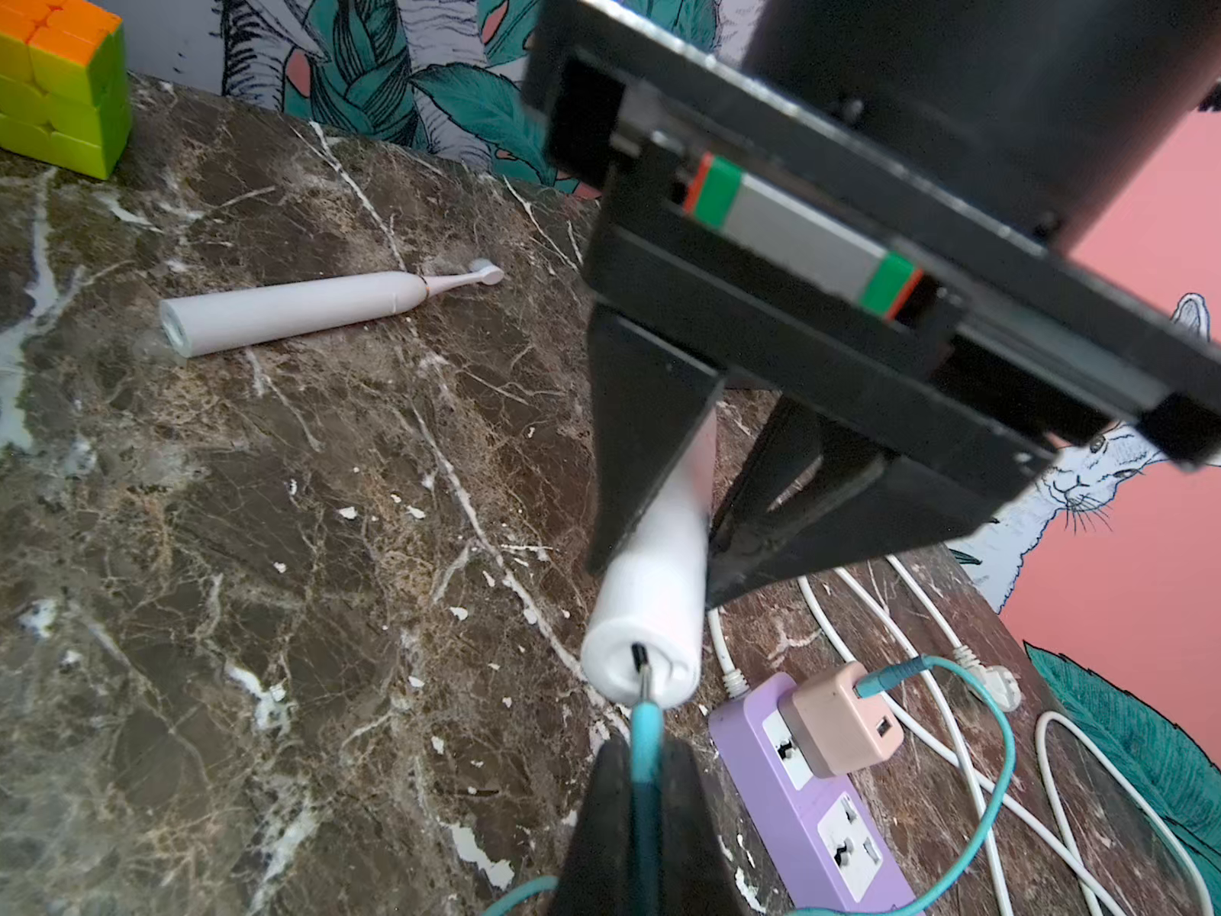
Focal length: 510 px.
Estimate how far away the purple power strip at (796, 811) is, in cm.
27.5
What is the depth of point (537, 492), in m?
0.312
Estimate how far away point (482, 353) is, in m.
0.354
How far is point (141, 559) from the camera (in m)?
0.194
